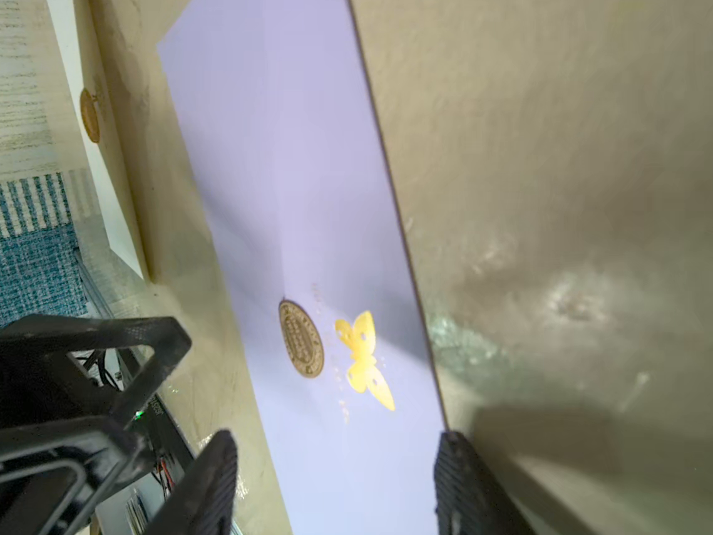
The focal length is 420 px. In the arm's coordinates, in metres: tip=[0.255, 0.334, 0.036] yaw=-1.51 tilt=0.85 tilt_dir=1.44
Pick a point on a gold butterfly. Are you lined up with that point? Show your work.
Gold butterfly: pixel (358, 334)
Going straight down, the gripper lands at: (407, 410)
Gap right in the image ≈ -0.018 m
Gap up in the image ≈ 0.012 m
Image right, in the arm's axes = (cos(yaw), sin(yaw)) = (cos(-1.51), sin(-1.51)) = (0.061, -0.998)
Image up, in the arm's axes = (-sin(yaw), cos(yaw)) = (0.998, 0.061)
Move = gap right × image right + gap up × image up = -0.018 × (0.061, -0.998) + 0.012 × (0.998, 0.061) = (0.011, 0.019) m
New position = tip + move = (0.255, 0.334) + (0.011, 0.019) = (0.266, 0.353) m
Length of the move = √(0.011² + 0.019²) = 0.022 m
Lined up (within 0.02 m)? 0.022 ≥ 0.02, so no
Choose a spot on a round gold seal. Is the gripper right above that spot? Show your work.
Round gold seal: pixel (303, 344)
Going straight down, the gripper lands at: (407, 410)
Gap right in the image ≈ -0.045 m
Gap up in the image ≈ -0.005 m (measured parallel to the ground, though from here the point appears above the landing spot)
Image right, in the arm's axes = (cos(yaw), sin(yaw)) = (cos(-1.51), sin(-1.51)) = (0.061, -0.998)
Image up, in the arm's axes = (-sin(yaw), cos(yaw)) = (0.998, 0.061)
Move = gap right × image right + gap up × image up = -0.045 × (0.061, -0.998) + (-0.005) × (0.998, 0.061) = (-0.008, 0.045) m
New position = tip + move = (0.255, 0.334) + (-0.008, 0.045) = (0.247, 0.379) m
Length of the move = √((-0.008)² + 0.045²) = 0.046 m
Lined up (within 0.02 m)? 0.046 ≥ 0.02, so no
